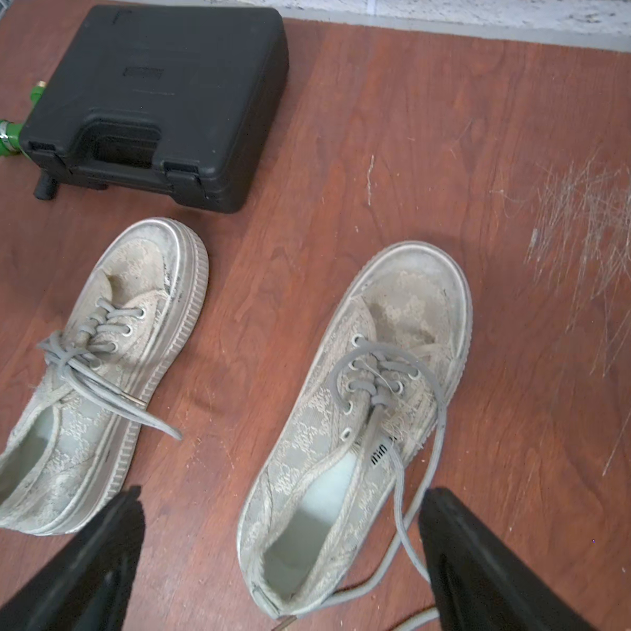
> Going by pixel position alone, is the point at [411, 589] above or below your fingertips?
below
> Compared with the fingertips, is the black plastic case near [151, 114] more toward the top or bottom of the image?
top
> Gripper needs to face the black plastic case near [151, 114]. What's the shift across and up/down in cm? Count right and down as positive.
[-12.1, -9.2]
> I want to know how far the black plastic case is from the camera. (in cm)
31.7
